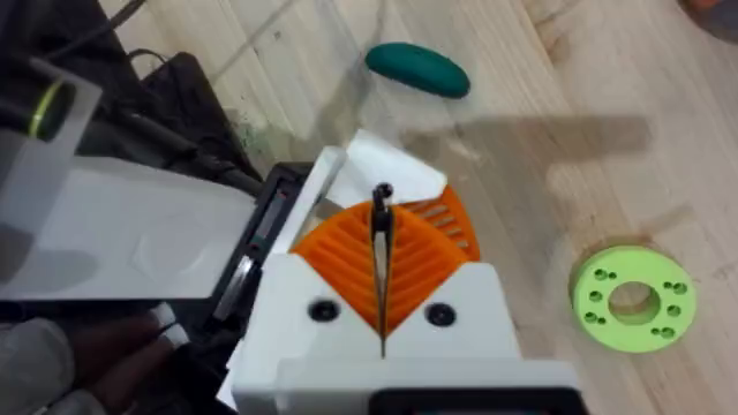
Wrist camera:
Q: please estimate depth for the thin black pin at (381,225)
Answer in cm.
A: 17.6 cm.
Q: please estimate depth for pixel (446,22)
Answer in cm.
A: 35.8 cm.
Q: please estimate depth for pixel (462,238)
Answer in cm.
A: 22.2 cm.
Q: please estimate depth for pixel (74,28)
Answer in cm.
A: 44.1 cm.
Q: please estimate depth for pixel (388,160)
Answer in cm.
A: 21.0 cm.
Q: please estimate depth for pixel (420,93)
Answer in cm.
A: 37.3 cm.
